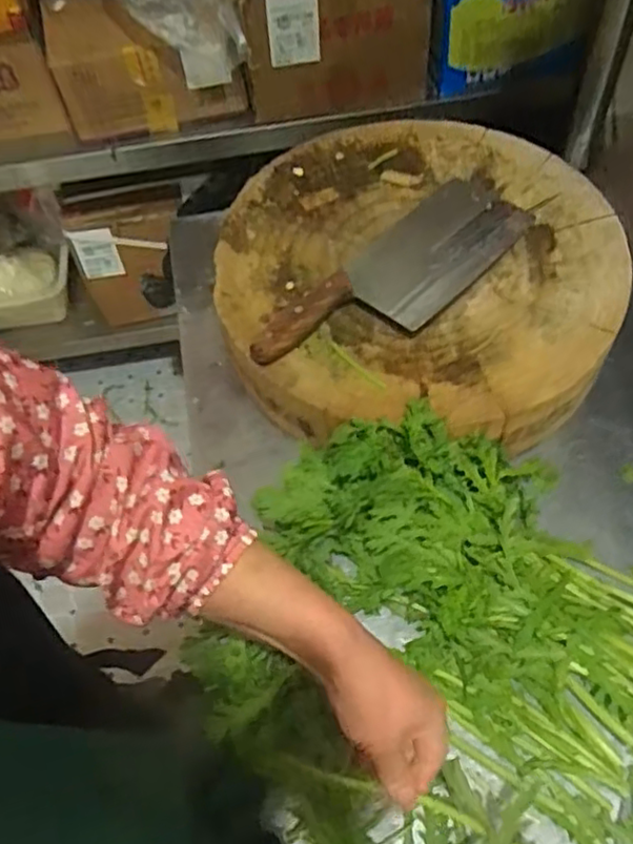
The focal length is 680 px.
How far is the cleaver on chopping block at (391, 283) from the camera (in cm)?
66.1
